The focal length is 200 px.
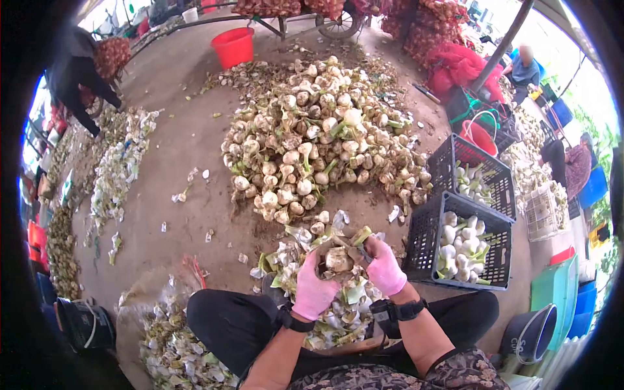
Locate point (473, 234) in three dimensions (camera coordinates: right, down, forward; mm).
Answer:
(544, 152, 559)

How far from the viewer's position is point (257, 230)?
719 mm

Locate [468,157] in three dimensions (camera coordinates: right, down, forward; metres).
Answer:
(0.689, -0.166, 0.756)

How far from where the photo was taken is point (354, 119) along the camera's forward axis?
0.669 m

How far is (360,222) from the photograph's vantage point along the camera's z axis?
766 mm

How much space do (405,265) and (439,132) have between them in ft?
2.610

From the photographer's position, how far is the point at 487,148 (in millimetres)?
812

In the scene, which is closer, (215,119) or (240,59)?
(215,119)

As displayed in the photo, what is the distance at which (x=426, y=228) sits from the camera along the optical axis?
651 millimetres

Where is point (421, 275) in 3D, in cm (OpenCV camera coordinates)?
(32.4, 27.5, 56.4)

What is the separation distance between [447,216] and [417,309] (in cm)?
45.8

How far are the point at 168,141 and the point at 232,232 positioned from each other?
0.705m

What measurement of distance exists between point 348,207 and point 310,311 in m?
0.522

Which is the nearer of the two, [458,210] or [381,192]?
[458,210]

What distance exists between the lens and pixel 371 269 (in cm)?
31.0

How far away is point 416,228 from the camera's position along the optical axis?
72.0cm

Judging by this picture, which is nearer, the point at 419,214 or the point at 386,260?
the point at 386,260

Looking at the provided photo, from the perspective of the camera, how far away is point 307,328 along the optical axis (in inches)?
11.75

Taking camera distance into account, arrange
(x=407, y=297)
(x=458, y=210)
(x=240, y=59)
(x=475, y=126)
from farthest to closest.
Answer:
(x=240, y=59) → (x=475, y=126) → (x=458, y=210) → (x=407, y=297)

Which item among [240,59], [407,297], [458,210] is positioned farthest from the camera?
[240,59]

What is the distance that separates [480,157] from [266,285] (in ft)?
3.501

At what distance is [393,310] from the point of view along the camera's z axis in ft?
0.999

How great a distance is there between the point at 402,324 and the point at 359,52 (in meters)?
1.708
